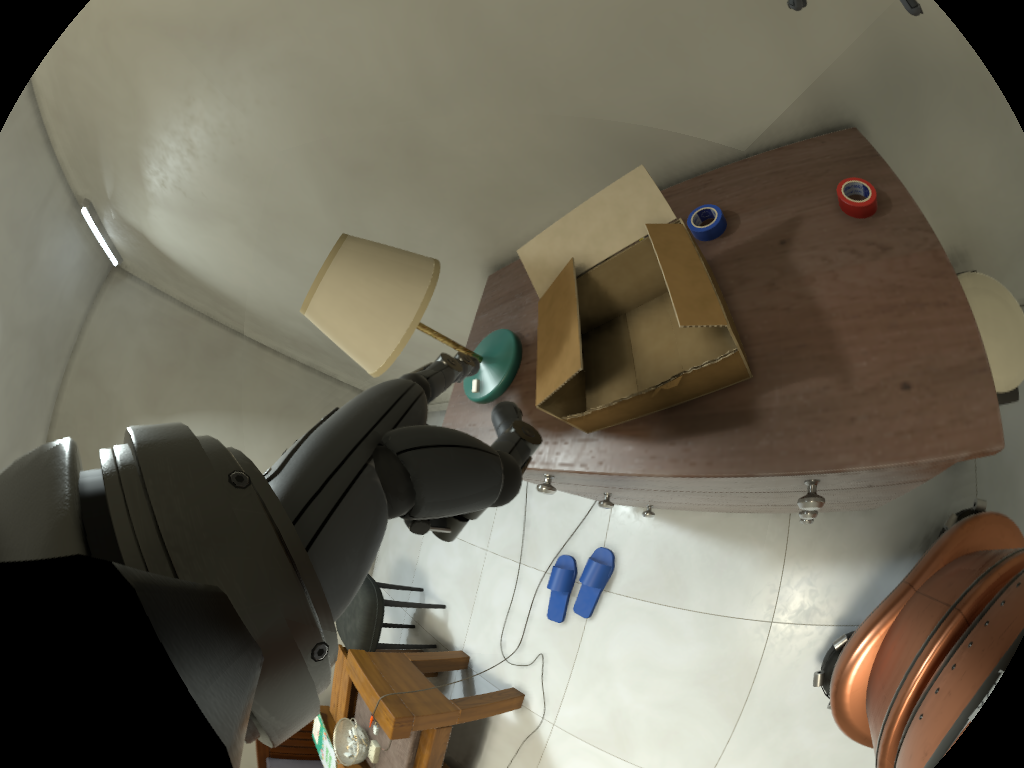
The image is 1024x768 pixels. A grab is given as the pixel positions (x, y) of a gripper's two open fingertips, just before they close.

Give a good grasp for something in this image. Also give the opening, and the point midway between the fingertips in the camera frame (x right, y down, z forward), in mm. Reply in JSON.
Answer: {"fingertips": [[830, 200], [884, 203]], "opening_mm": 71, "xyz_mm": [379, -200, 199]}

